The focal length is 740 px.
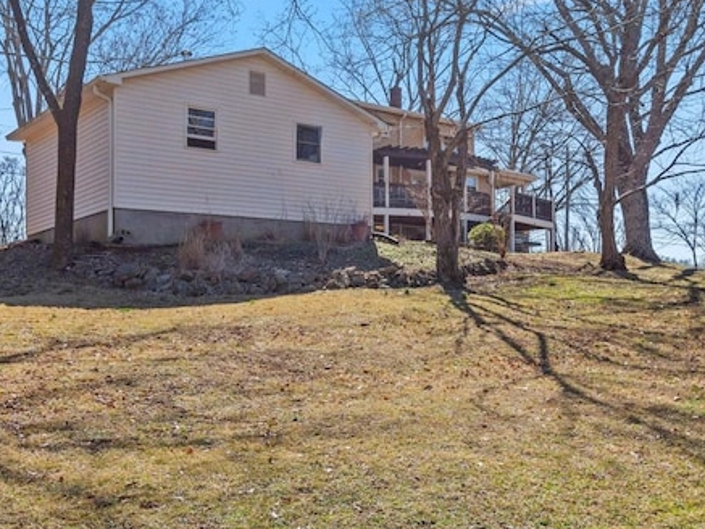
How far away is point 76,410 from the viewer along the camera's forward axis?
16.9 ft

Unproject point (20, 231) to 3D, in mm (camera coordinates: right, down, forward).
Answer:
(-17122, -1709, 38149)

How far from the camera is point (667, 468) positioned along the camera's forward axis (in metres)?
4.41

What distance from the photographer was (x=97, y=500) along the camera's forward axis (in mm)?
3750

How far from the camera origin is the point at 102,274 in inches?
470

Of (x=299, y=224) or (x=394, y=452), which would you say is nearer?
(x=394, y=452)

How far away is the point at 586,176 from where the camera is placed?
108 ft

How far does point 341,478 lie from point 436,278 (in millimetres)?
7931

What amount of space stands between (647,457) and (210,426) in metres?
2.80

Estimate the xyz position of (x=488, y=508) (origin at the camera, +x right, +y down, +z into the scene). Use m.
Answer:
(0.69, 1.24, 3.79)

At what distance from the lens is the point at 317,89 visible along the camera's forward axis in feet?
55.3

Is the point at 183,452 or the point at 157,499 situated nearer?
the point at 157,499

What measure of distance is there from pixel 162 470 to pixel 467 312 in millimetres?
5832

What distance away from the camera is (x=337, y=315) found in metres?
8.94

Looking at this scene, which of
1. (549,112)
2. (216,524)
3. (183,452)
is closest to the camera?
(216,524)

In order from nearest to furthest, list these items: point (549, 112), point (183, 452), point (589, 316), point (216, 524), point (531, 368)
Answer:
point (216, 524) < point (183, 452) < point (531, 368) < point (589, 316) < point (549, 112)

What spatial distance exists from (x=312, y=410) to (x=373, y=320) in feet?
11.0

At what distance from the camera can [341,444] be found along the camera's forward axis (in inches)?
184

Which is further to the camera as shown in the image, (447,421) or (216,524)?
(447,421)

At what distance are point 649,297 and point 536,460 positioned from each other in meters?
7.02

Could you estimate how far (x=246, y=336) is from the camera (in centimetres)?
779

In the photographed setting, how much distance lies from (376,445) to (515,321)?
4.68m

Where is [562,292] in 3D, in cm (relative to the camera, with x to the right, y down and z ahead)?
(313, 42, 1105)
